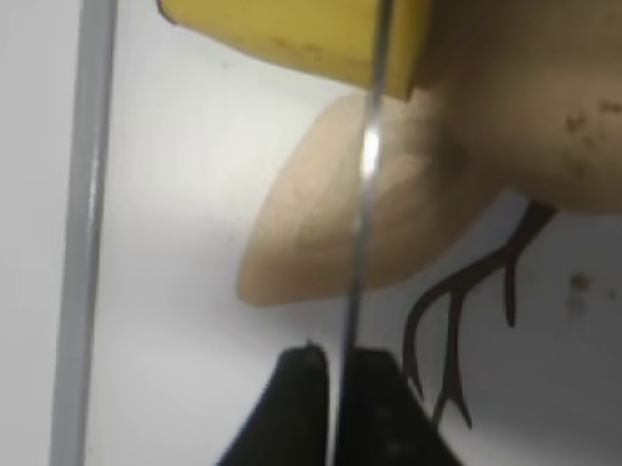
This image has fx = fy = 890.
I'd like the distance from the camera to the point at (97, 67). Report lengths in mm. The depth is 190 mm.
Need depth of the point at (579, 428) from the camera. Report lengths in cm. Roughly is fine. That's 18 cm.
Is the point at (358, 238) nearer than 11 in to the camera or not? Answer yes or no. Yes
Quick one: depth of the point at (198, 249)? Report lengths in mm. 192 mm from the camera.
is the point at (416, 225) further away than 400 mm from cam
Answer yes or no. No
